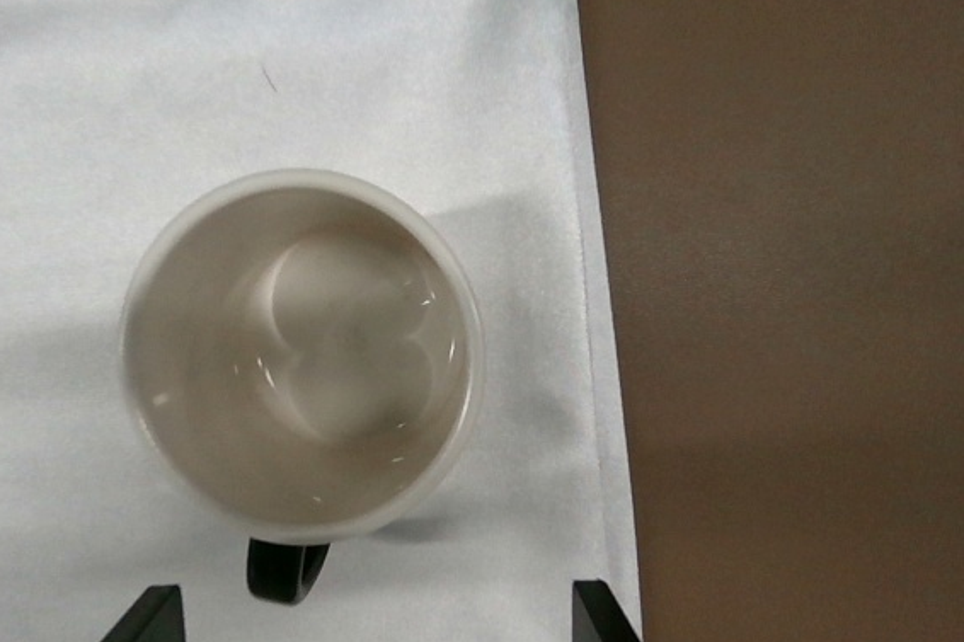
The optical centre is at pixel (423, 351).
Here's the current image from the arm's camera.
Relative to the camera, what is the 3D location of the cup? Give three values in inches along the axes x right, y down, z forward.
=> (-1.8, -0.2, 9.9)
